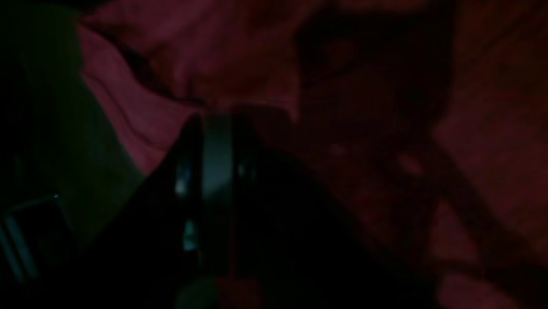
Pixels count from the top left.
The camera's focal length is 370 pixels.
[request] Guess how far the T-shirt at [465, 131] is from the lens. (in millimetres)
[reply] Somewhere near 122 millimetres.
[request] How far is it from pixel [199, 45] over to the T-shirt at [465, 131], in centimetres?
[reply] approx 10.3 centimetres
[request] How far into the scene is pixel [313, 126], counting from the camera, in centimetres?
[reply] Depth: 14.4 centimetres.
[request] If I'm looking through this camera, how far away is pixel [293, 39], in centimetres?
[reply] Estimated at 14.0 centimetres.
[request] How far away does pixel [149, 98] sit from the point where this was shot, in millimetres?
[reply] The camera is 168 millimetres from pixel [149, 98].
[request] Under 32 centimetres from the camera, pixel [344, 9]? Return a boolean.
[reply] True
